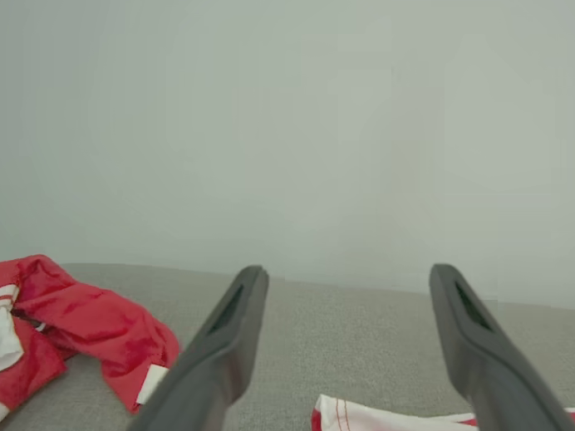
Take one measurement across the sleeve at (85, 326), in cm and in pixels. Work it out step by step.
True size ≈ 5.2 cm
Edge pixels: (65, 349), (115, 293)
Apparent size = √((115 − 65)² + (349 − 293)²) = 75 px
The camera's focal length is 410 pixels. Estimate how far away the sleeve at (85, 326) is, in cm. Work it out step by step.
Distance = focal length × true size ÷ apparent size = 410 × 5.2 ÷ 75 = 28.4 cm
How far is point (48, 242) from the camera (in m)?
0.626
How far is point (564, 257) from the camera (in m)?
0.706
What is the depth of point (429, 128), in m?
0.605
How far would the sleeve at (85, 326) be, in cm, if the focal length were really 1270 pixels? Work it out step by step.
Distance = focal length × true size ÷ apparent size = 1270 × 5.2 ÷ 75 = 88.1 cm
